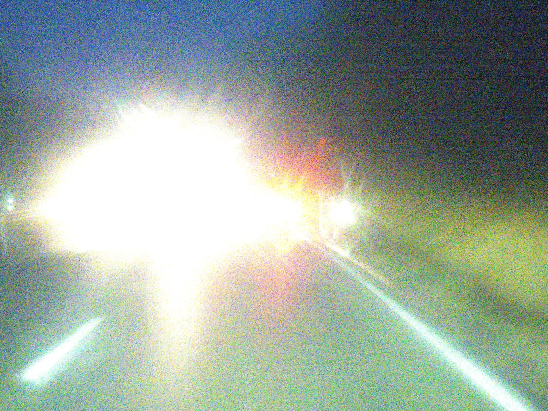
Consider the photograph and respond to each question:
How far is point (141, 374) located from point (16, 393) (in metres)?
1.26

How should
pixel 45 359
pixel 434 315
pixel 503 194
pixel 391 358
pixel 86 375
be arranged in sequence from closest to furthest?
pixel 86 375, pixel 45 359, pixel 391 358, pixel 434 315, pixel 503 194

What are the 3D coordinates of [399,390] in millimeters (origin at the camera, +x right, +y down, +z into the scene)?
(932, 1363, 8719)

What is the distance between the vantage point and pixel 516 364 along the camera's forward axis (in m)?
9.67

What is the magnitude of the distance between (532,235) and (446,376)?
8767 millimetres

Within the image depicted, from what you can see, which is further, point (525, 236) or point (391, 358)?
point (525, 236)

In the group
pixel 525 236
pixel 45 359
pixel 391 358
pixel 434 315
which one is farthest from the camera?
pixel 525 236

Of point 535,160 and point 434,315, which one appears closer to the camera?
point 434,315

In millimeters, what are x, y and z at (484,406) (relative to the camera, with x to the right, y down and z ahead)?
(1452, 1371, 8085)

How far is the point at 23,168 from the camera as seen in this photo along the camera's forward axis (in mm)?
30675

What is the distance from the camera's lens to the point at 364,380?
917cm

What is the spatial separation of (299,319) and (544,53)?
53.2 ft

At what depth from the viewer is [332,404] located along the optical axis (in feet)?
26.7

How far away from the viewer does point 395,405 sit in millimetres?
8161

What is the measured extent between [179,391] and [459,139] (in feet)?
102

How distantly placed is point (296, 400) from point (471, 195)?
22.7m

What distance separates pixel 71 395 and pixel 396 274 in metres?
10.9

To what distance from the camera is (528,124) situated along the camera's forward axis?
28.1 metres

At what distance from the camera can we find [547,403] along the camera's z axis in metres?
8.10

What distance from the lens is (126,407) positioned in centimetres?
804

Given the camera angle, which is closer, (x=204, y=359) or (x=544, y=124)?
(x=204, y=359)

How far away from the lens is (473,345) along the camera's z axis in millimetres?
11230

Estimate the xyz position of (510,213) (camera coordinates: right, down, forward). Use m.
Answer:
(4.58, 0.15, 22.72)
